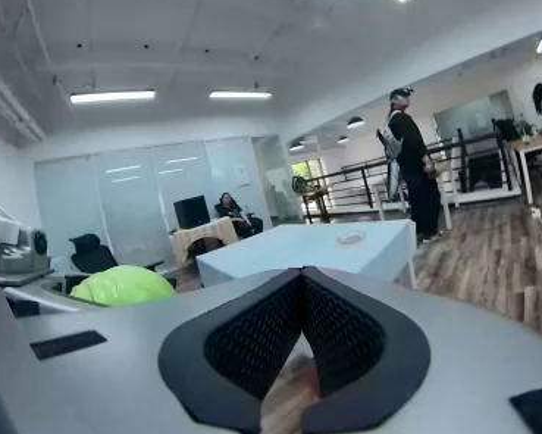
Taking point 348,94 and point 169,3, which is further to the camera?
point 348,94

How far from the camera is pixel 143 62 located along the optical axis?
105.48 inches

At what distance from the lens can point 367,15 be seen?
2492mm

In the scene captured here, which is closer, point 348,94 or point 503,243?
point 503,243

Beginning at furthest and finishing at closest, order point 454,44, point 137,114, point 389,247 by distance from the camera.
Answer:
1. point 137,114
2. point 454,44
3. point 389,247

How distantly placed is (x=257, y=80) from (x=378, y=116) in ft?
11.569

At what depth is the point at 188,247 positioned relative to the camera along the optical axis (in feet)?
11.555

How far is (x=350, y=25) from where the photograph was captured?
2.793 metres

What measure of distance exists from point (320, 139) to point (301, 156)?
0.886 meters

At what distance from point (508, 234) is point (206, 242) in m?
4.127

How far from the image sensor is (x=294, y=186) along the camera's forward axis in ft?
14.336

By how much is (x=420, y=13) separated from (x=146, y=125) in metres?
4.979

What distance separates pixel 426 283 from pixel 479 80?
5429 mm

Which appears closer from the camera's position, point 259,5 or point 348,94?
point 259,5

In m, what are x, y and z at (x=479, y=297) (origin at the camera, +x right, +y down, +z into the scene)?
(1.339, 0.647, 1.131)

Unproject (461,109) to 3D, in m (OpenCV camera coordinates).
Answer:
(4.916, -2.523, 3.963)

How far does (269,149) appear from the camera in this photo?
5.377 meters

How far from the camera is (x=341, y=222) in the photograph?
4129 millimetres

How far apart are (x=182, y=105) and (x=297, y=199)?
3212 mm

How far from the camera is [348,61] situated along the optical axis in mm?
3189

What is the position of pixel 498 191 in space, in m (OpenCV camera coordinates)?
(3.290, -0.143, 2.264)

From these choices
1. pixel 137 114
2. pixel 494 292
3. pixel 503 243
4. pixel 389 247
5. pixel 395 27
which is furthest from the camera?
pixel 137 114

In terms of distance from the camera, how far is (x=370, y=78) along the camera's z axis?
3.038m
